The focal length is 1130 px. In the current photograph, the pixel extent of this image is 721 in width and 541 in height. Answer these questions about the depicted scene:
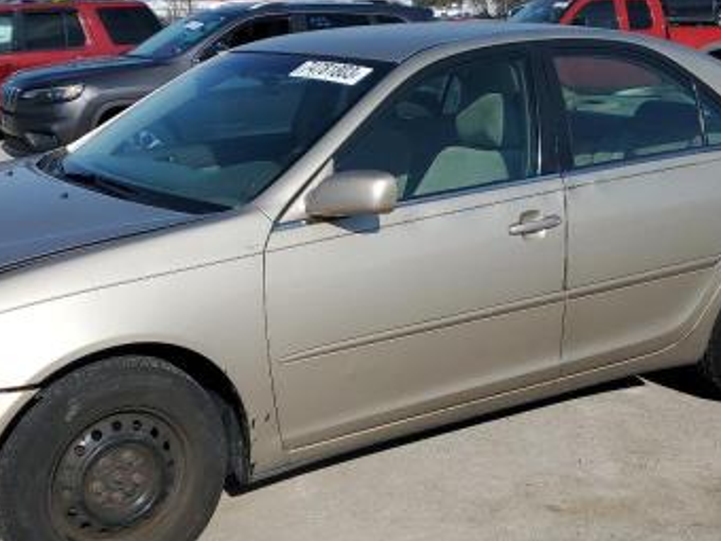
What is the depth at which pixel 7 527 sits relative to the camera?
10.2 ft

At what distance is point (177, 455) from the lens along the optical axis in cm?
335

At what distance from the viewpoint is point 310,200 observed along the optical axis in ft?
11.6

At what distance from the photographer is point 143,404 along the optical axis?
3.22m

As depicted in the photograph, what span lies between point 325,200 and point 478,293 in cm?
70

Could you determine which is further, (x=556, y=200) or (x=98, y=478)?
(x=556, y=200)

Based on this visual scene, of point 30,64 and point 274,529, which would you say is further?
point 30,64

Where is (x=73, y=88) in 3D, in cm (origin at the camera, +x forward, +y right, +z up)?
(1050, -270, 171)

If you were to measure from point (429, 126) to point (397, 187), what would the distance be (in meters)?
0.34

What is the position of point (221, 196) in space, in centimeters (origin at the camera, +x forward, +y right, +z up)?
(367, -45, 24)

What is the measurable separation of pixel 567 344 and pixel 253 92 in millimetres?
1526

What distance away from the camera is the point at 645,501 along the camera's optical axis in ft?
13.1

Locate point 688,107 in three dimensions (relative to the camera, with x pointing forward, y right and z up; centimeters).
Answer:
(459, 132, 66)

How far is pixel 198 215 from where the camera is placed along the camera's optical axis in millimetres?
3504

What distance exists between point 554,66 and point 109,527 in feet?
7.62

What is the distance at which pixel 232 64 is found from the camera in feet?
15.3

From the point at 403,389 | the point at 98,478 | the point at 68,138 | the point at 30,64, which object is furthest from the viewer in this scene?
the point at 30,64

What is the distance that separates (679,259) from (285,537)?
74.2 inches

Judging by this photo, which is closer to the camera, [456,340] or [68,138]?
[456,340]

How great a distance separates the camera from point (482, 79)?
163 inches

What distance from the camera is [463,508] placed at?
3906 mm

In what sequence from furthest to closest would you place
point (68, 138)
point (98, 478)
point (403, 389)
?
point (68, 138)
point (403, 389)
point (98, 478)

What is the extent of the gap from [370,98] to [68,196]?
1.08 m
